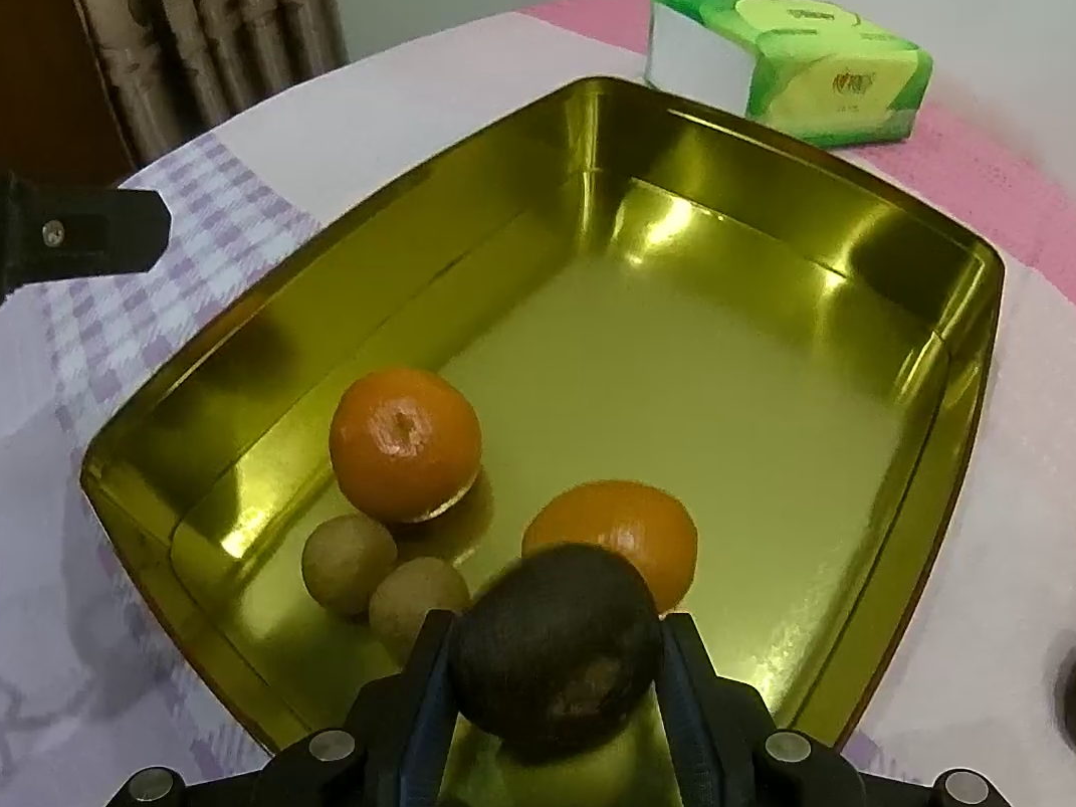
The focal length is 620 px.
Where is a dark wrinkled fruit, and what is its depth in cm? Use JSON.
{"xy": [556, 655], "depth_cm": 9.9}
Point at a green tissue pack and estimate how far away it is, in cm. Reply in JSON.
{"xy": [796, 65], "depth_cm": 22.4}
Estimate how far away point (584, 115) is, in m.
0.22
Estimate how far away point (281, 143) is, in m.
0.29
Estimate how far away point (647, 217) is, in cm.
23.4
